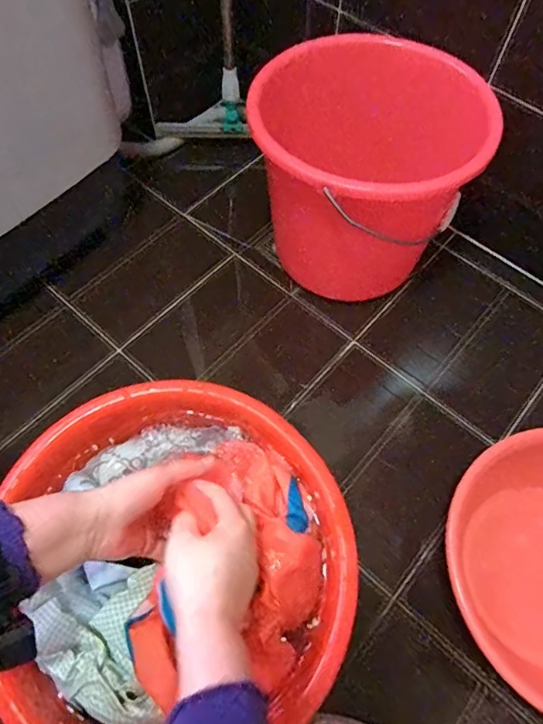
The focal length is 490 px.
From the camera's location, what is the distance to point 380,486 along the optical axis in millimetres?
806

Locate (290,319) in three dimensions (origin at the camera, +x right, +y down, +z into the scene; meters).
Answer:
(0.036, -0.079, 0.922)

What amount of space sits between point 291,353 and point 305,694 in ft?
1.92

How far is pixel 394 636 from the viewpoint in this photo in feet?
2.33

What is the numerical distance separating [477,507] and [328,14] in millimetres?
892

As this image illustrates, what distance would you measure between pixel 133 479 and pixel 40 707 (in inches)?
7.99

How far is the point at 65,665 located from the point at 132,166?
37.26 inches

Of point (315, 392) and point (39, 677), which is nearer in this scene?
point (39, 677)

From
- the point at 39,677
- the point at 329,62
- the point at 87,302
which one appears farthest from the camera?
the point at 87,302

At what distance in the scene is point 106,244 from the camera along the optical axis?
941mm

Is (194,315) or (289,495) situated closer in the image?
(289,495)

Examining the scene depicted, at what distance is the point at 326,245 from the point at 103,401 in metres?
0.58

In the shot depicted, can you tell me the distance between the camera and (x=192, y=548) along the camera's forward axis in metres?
0.38

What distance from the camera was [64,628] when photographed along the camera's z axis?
0.45 metres

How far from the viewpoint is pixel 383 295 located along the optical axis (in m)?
0.95

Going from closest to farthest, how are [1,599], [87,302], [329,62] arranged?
[1,599], [329,62], [87,302]

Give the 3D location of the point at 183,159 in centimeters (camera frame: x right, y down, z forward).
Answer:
(-19.9, -45.7, 110.8)

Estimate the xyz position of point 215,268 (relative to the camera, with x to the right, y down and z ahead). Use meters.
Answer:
(-0.110, -0.183, 0.964)

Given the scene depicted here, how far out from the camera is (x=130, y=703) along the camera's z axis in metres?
0.42

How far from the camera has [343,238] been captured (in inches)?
36.73

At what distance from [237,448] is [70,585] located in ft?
0.69

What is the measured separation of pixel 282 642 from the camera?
1.514ft

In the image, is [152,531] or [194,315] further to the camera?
[194,315]
